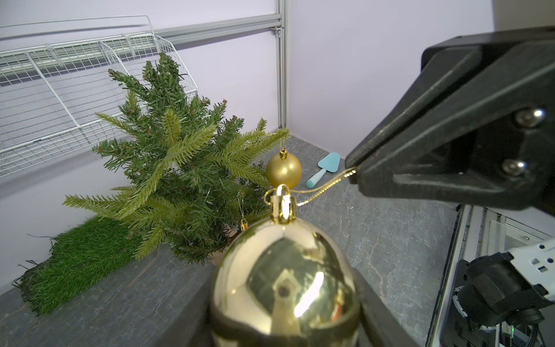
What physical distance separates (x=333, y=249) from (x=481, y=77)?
0.074 metres

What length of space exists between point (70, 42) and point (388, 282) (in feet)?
2.633

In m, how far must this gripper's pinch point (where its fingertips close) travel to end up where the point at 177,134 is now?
0.192

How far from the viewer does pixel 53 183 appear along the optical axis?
451 mm

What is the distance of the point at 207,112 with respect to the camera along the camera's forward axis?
0.290 metres

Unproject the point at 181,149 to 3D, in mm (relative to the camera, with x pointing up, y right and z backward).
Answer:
(24, -113, -222)

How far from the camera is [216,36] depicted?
1.839 feet

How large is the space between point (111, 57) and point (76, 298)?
498mm

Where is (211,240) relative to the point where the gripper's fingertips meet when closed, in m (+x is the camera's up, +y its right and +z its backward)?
(-0.045, -0.101, -0.191)

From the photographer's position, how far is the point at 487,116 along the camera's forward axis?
0.061 metres

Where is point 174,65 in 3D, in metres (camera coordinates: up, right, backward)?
(0.120, -0.128, -0.237)

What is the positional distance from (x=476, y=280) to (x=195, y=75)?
0.778 metres

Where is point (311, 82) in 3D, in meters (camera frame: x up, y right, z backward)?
(0.319, 0.123, -0.752)

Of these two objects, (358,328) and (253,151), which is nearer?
(358,328)

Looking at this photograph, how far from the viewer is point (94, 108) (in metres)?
0.457

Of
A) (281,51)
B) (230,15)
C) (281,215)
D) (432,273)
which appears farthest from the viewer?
(281,51)

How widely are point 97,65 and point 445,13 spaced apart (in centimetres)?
78.8

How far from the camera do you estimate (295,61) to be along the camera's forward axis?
2.508ft

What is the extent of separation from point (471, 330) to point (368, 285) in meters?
0.485

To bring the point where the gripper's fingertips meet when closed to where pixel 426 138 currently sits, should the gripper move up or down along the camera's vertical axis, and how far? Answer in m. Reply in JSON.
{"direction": "up", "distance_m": 0.062}

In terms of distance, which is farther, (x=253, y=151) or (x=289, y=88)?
(x=289, y=88)

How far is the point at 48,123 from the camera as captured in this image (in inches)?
16.22

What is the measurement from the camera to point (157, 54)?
50.0 centimetres

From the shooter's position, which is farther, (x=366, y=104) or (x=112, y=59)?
(x=366, y=104)

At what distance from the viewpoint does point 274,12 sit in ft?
2.276

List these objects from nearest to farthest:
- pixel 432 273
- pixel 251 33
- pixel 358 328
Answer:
pixel 358 328 → pixel 432 273 → pixel 251 33

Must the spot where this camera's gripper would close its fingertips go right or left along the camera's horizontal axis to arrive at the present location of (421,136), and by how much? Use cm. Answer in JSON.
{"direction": "right", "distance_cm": 5.4}
